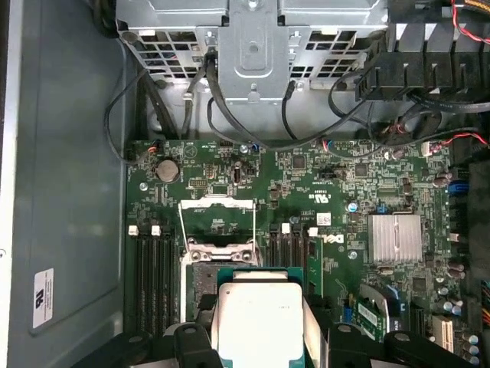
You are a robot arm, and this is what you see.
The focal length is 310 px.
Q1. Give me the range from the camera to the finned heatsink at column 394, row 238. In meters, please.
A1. 0.270m

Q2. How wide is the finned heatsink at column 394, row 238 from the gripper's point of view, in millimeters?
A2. 46mm

